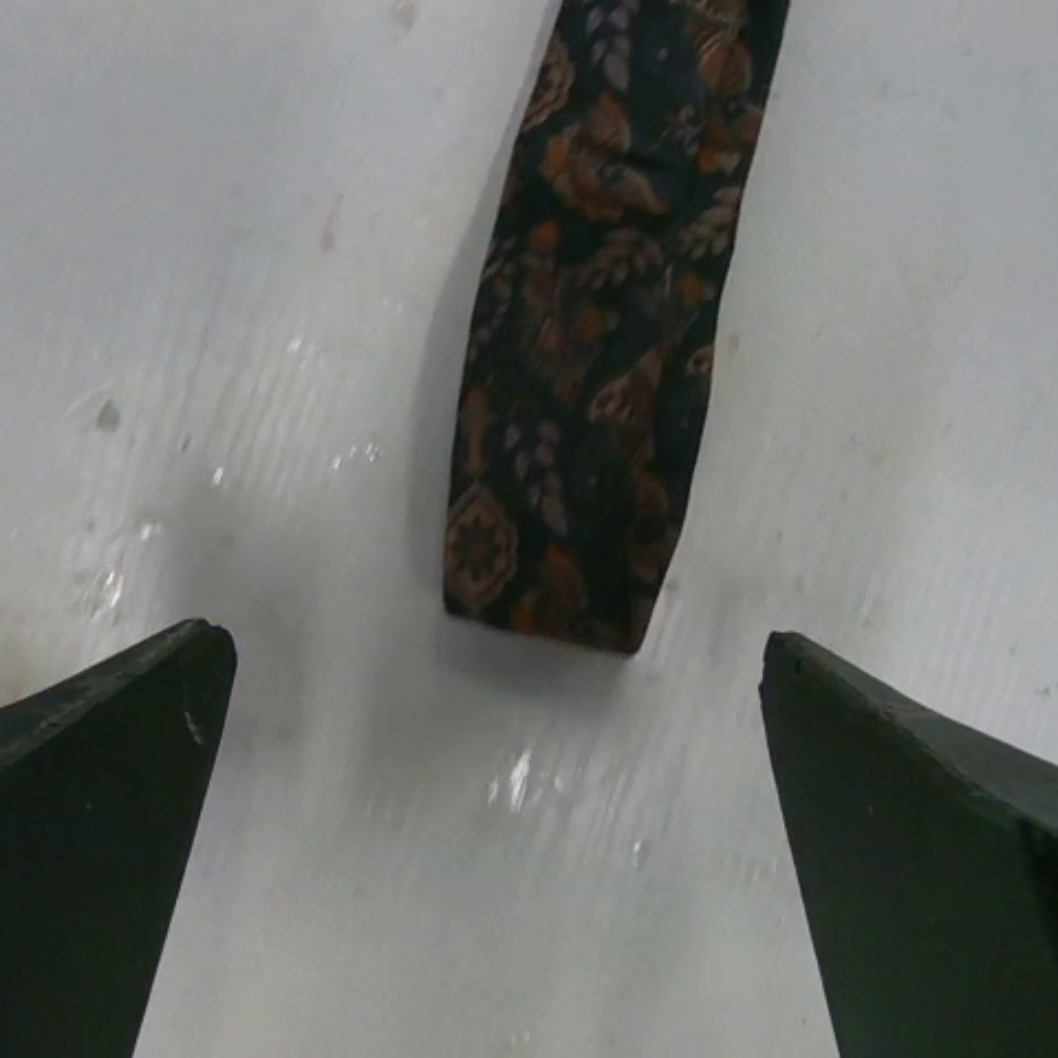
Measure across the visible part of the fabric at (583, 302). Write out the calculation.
Actual size ≈ 4.4 cm
Edge pixels: (482, 282), (715, 329)
Apparent size = √((715 − 482)² + (329 − 282)²) = 238 px
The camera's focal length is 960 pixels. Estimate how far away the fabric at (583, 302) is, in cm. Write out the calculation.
Distance = focal length × actual size / apparent size = 960 × 4.4 / 238 = 17.7 cm
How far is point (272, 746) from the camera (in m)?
0.19
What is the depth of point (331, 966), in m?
0.20
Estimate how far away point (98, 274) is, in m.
0.17
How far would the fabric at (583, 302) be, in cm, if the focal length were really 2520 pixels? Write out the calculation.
Distance = focal length × actual size / apparent size = 2520 × 4.4 / 238 = 46.6 cm
